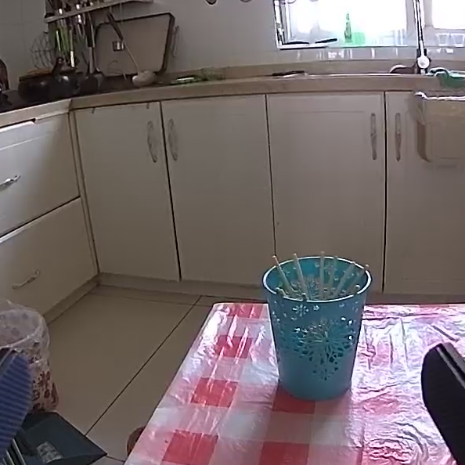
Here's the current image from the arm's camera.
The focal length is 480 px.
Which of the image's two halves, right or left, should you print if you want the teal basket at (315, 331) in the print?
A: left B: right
B
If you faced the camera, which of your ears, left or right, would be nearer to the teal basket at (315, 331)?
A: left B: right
A
